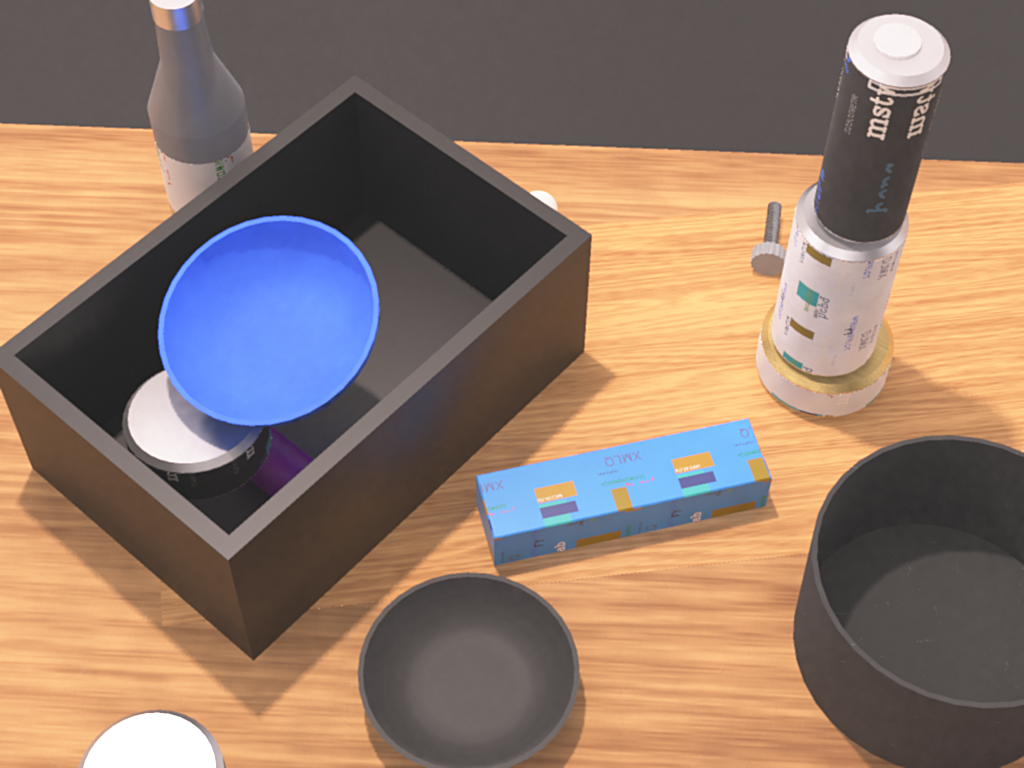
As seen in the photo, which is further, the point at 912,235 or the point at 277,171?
the point at 912,235

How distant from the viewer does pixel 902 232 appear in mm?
1036

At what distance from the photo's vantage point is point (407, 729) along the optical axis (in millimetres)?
1014

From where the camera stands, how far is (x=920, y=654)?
41.29 inches

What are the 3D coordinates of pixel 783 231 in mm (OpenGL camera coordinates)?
(188, 105, -1238)

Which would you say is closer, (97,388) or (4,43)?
(97,388)

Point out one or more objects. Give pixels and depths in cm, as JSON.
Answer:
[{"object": "can", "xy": [879, 132], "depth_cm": 95.0}, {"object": "bolt", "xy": [770, 249], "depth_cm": 119.9}]

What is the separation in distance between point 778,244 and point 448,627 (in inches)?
13.89

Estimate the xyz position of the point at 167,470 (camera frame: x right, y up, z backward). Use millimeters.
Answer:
(-200, -50, -1038)

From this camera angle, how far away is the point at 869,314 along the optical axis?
107.4 cm

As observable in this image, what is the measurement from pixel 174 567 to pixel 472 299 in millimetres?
285

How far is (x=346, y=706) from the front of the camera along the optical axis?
1.032 metres

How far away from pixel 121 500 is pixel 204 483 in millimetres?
50

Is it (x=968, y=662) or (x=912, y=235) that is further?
(x=912, y=235)

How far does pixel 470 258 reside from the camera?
1.182 metres

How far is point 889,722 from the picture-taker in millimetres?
977

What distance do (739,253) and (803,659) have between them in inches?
12.40

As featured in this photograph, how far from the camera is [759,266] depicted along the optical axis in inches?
47.59
